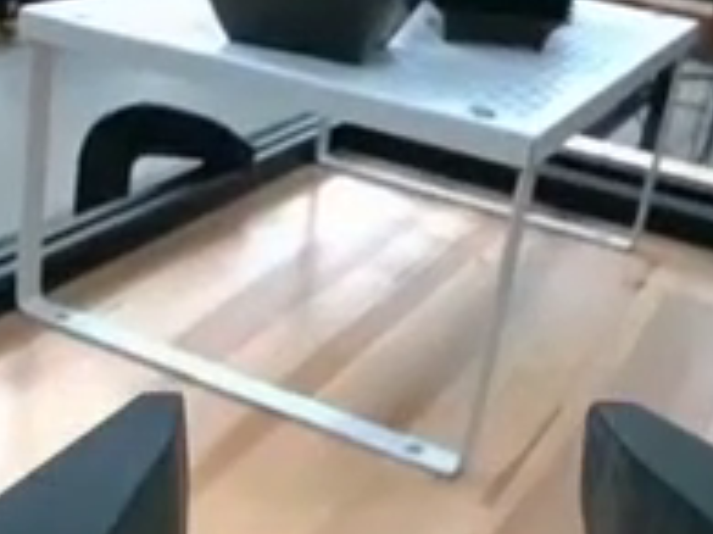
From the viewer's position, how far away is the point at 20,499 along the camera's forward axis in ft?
0.267

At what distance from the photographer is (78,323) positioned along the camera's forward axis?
526 millimetres

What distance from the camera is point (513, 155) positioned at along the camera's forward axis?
0.427m

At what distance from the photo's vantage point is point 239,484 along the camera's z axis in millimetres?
412

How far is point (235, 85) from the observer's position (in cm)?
46.3

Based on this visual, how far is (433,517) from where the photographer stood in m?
0.414

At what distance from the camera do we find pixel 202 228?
66.4 centimetres

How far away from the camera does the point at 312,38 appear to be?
18.78 inches

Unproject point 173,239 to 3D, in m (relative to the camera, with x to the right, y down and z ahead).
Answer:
(-0.100, -0.015, 0.641)

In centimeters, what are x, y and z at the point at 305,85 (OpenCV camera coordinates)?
(-2.0, -6.9, 44.9)

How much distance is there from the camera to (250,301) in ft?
1.915
